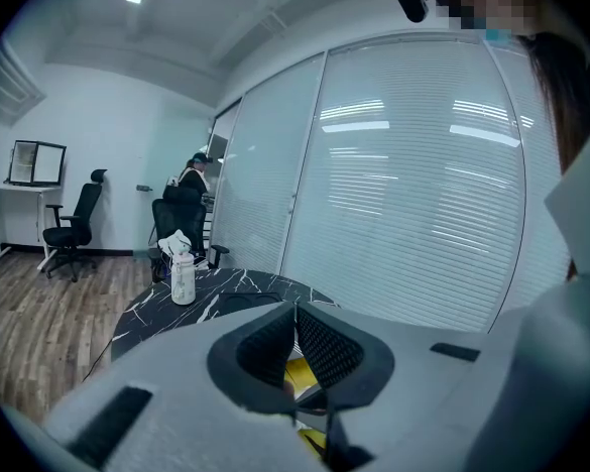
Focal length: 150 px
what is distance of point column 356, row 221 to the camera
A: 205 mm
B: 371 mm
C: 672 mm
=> C
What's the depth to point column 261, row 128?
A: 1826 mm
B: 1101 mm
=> B
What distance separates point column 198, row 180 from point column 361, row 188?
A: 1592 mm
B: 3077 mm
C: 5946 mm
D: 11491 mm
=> A
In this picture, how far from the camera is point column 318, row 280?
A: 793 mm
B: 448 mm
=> A
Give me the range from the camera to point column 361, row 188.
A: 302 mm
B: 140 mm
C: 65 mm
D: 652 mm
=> D
